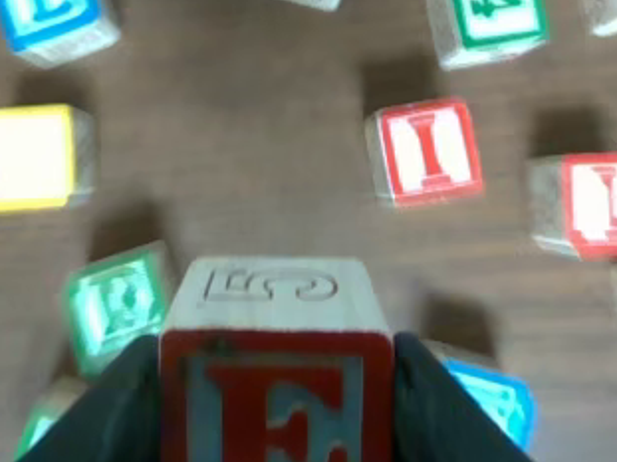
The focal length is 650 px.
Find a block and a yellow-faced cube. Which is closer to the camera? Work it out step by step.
Block: at (274, 344), depth ≈ 8.2 cm
Yellow-faced cube: at (32, 139), depth ≈ 21.0 cm
Comparison: 8.2 < 21.0
Closer: block
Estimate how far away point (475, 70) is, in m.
0.242
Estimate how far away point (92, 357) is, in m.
0.207
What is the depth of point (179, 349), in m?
0.083
